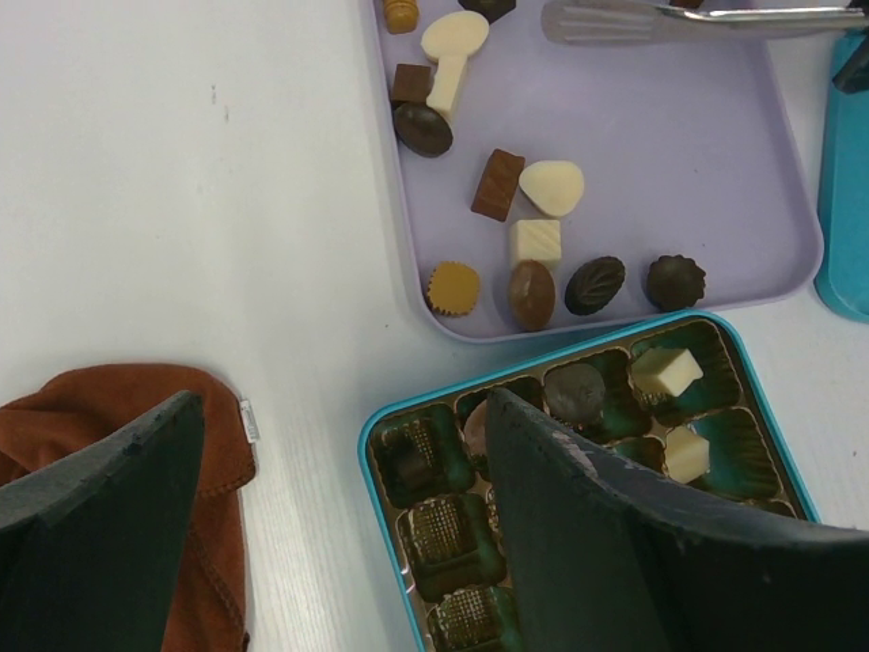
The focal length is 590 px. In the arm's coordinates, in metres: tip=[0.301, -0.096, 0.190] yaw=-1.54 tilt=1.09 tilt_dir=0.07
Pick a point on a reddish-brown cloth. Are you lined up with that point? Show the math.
Reddish-brown cloth: at (98, 397)
Where the gripper would land if lowered vertically: (367, 422)
Error right in the image: about -0.151 m
Error up in the image: about 0.018 m
Image right, in the arm's axes = (cos(yaw), sin(yaw)) = (cos(-1.54), sin(-1.54)) = (0.031, -1.000)
Image up, in the arm's axes = (-sin(yaw), cos(yaw)) = (1.000, 0.031)
Move = error right * image right + error up * image up = -0.151 * (0.031, -1.000) + 0.018 * (1.000, 0.031) = (0.013, 0.152) m
Target = tip + move = (0.301, -0.096) + (0.013, 0.152) = (0.314, 0.056) m
Distance to move = sqrt(0.013^2 + 0.152^2) = 0.153 m
Lined up (within 0.02 m)? 0.153 >= 0.02, so no
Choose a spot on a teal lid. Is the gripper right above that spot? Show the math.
Teal lid: at (866, 203)
Where the gripper would land if lowered vertically: (367, 422)
Error right in the image: about 0.277 m
Error up in the image: about 0.118 m
Image right, in the arm's axes = (cos(yaw), sin(yaw)) = (cos(-1.54), sin(-1.54)) = (0.031, -1.000)
Image up, in the arm's axes = (-sin(yaw), cos(yaw)) = (1.000, 0.031)
Move = error right * image right + error up * image up = 0.277 * (0.031, -1.000) + 0.118 * (1.000, 0.031) = (0.127, -0.273) m
Target = tip + move = (0.301, -0.096) + (0.127, -0.273) = (0.428, -0.369) m
Distance to move = sqrt(0.127^2 + (-0.273)^2) = 0.301 m
Lined up (within 0.02 m)? 0.301 >= 0.02, so no
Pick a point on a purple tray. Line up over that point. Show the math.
Purple tray: at (663, 114)
Where the gripper would land if lowered vertically: (367, 422)
Error right in the image: about 0.174 m
Error up in the image: about 0.177 m
Image right, in the arm's axes = (cos(yaw), sin(yaw)) = (cos(-1.54), sin(-1.54)) = (0.031, -1.000)
Image up, in the arm's axes = (-sin(yaw), cos(yaw)) = (1.000, 0.031)
Move = error right * image right + error up * image up = 0.174 * (0.031, -1.000) + 0.177 * (1.000, 0.031) = (0.182, -0.169) m
Target = tip + move = (0.301, -0.096) + (0.182, -0.169) = (0.483, -0.265) m
Distance to move = sqrt(0.182^2 + (-0.169)^2) = 0.248 m
Lined up already (within 0.02 m)? 0.248 >= 0.02, so no
